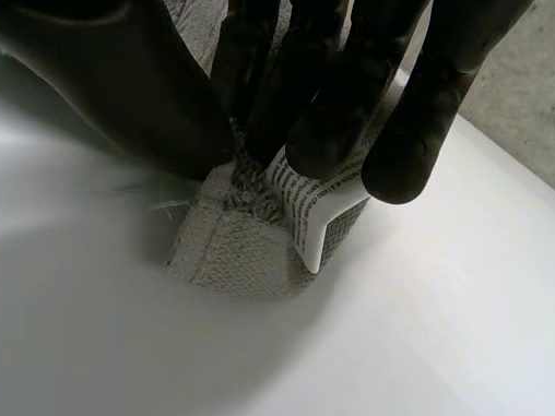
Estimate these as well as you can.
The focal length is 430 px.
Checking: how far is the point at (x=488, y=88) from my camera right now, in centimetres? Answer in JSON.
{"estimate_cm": 59}

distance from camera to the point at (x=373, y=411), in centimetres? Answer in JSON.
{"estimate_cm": 12}

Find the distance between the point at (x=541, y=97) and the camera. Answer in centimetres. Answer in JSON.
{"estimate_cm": 56}

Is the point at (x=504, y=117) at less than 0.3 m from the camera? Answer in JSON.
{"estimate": false}

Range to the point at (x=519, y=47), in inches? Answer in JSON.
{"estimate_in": 22}

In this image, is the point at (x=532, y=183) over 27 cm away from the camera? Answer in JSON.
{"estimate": true}

